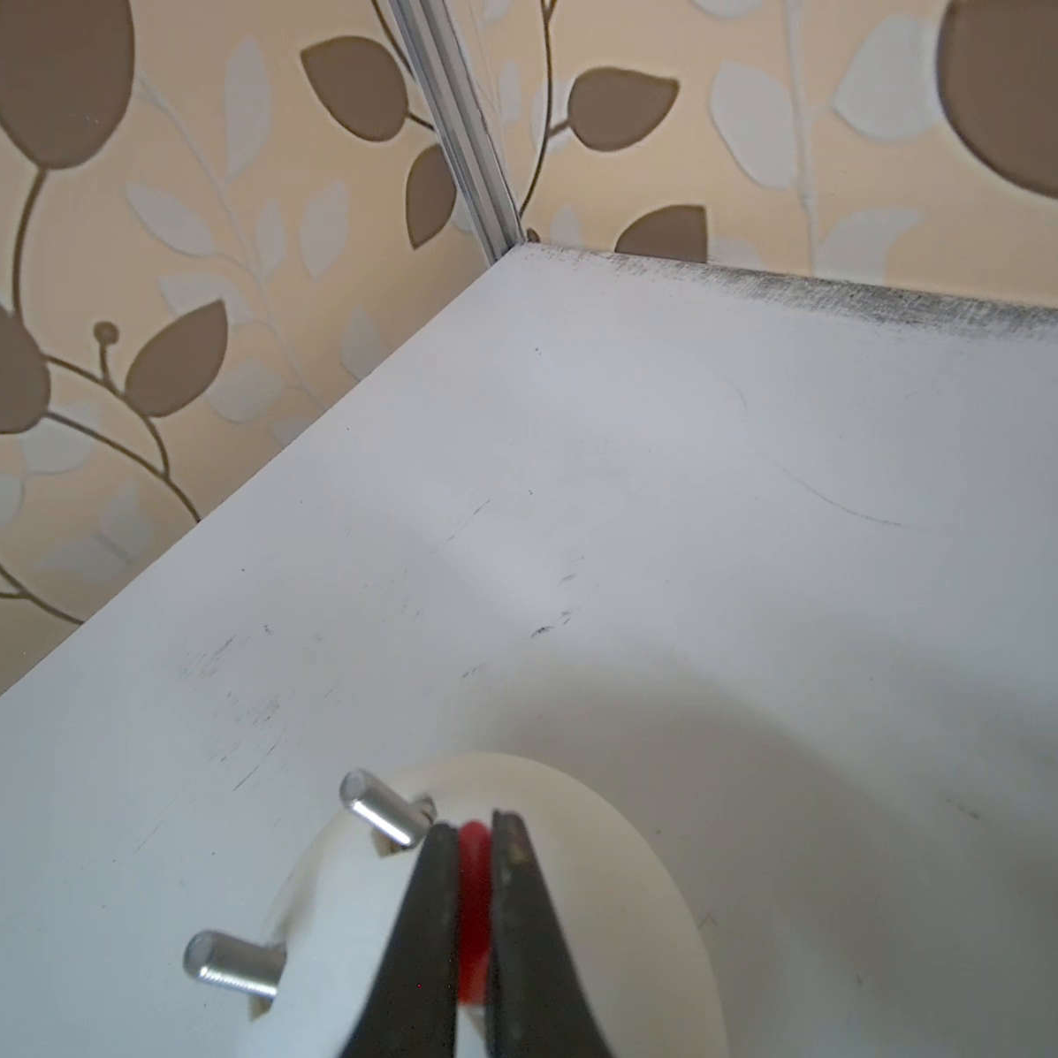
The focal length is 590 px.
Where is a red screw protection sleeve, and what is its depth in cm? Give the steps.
Pixel: (473, 894)
Opposite edges: (474, 1005), (475, 820)
Apparent span = sqrt((475 - 474)^2 + (1005 - 820)^2) = 185 px
True span: about 2.4 cm
Distance = focal length * true span / apparent span = 590 * 2.4 / 185 = 7.7 cm
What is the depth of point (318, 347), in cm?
57.7
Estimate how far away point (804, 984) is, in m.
0.178
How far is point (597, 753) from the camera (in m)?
0.245
